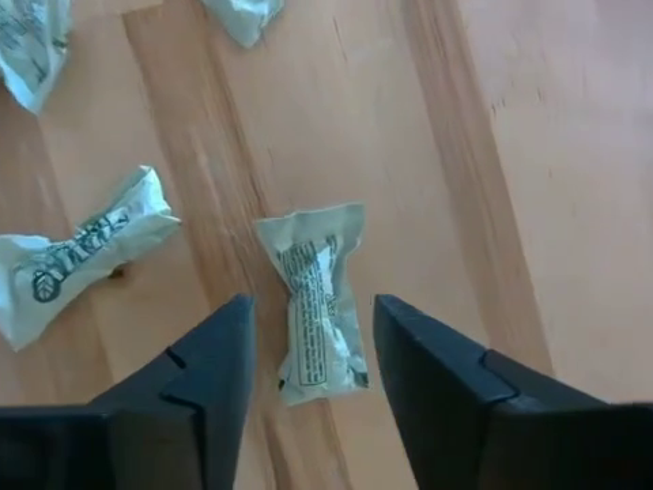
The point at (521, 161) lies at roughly 14.1 cm from the camera.
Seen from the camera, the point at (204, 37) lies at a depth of 12.5 cm.
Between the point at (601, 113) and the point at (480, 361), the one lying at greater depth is the point at (601, 113).
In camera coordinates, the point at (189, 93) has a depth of 12.4 cm.
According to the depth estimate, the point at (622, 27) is 14.6 cm from the camera.
